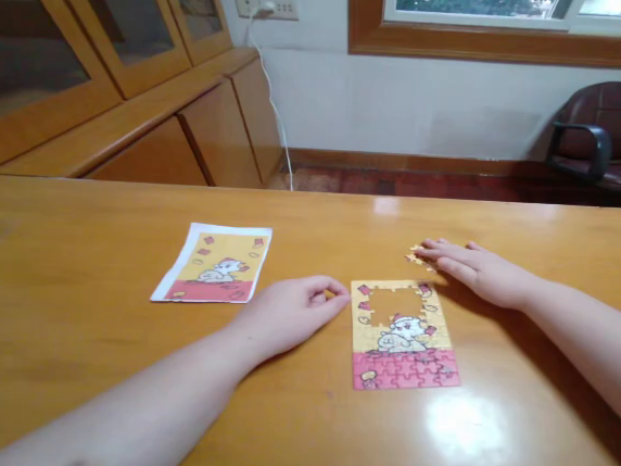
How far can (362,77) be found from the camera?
1.50 m

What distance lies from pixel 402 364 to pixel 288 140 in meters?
1.63

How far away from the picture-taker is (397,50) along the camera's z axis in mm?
1374

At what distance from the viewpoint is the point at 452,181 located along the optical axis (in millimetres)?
1771

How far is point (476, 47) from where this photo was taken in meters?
1.29

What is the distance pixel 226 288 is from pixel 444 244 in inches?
11.25

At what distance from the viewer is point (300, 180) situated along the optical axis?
1.93 metres

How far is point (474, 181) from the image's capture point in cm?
176.5

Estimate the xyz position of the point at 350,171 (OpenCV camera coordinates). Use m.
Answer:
(0.233, -0.473, 1.928)

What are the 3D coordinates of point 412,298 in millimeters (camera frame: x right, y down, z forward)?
(120, 102, 385)

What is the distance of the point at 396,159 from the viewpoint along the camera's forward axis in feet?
6.32

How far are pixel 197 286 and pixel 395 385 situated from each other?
26.3 centimetres

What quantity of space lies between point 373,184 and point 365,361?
1638 mm

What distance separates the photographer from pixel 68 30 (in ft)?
2.53

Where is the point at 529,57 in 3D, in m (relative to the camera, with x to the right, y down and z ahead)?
(0.953, -1.025, 1.315)

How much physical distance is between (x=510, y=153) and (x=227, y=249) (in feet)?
5.99

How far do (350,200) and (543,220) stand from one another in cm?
31.4

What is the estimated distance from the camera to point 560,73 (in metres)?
1.36
